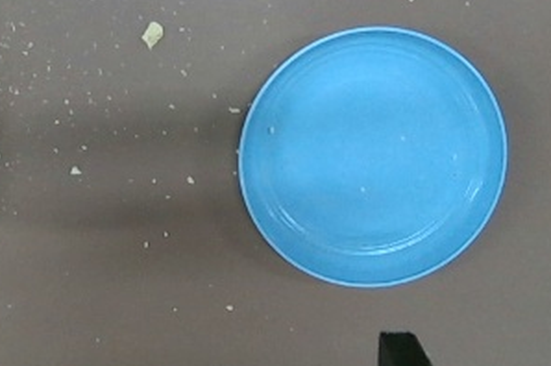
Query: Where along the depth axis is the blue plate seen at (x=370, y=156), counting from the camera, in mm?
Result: Looks like 547mm.
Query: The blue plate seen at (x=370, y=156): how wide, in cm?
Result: About 19.8cm.
